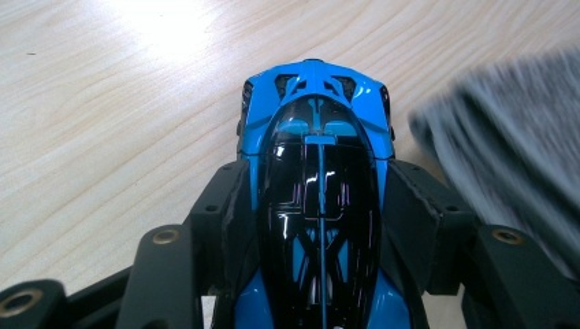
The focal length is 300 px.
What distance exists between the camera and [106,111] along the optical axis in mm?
153

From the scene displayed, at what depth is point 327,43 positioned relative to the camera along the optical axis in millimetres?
184

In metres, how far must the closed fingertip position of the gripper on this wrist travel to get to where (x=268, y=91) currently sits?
0.043

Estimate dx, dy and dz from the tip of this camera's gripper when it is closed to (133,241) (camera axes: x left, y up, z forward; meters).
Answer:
(0.075, -0.025, 0.010)

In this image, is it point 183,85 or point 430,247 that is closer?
point 430,247

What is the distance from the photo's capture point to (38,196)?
131 mm

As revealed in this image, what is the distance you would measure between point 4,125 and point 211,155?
0.343 ft

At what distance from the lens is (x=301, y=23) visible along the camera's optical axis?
191mm

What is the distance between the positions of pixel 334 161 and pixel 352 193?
0.46 inches

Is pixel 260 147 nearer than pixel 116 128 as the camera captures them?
Yes

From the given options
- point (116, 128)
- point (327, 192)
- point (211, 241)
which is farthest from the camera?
point (116, 128)

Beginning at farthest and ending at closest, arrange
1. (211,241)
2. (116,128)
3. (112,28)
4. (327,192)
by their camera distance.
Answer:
(112,28) → (116,128) → (327,192) → (211,241)

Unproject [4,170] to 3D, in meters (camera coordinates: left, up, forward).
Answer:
(0.131, -0.003, 0.136)

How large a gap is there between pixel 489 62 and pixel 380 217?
15.3cm

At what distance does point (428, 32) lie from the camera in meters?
0.193

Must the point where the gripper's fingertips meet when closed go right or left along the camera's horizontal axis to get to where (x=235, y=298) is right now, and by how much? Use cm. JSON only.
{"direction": "left", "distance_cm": 2.4}

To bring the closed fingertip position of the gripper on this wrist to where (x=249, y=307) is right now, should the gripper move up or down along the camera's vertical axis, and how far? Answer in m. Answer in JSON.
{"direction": "down", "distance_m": 0.030}

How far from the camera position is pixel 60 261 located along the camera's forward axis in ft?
0.391

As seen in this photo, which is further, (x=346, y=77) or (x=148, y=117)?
(x=148, y=117)

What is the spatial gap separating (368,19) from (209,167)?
144mm

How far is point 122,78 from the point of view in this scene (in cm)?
16.3

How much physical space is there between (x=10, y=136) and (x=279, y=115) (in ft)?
0.452

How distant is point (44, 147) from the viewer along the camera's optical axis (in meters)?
0.142

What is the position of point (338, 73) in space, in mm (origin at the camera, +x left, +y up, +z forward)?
(-22, 41, 133)

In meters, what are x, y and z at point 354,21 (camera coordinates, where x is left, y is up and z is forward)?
(-0.043, 0.095, 0.195)

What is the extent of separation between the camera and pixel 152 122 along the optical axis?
15.1cm

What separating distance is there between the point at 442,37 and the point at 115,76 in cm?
20.1
